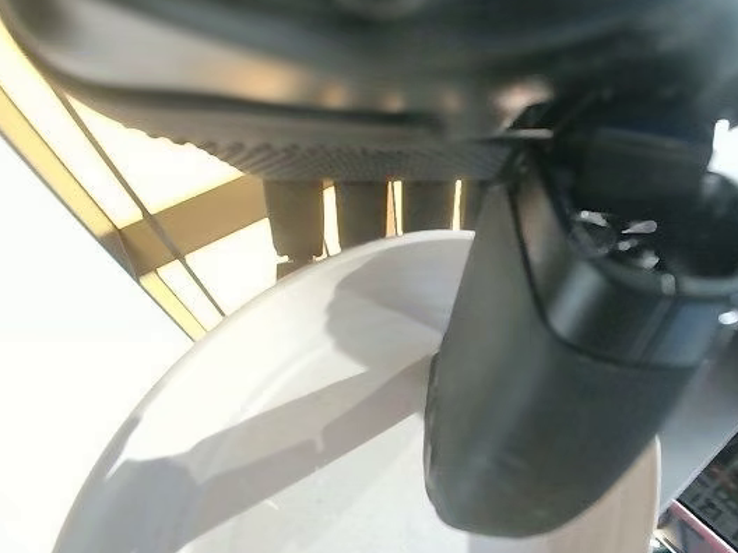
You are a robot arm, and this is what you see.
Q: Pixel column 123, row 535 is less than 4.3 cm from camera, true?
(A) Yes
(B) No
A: (B)
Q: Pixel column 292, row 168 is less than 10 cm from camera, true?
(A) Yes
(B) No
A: (A)
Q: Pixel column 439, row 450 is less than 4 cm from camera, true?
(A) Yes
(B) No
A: (B)
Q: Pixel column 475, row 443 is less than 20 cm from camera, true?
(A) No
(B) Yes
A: (B)
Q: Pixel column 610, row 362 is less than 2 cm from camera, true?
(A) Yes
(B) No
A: (B)
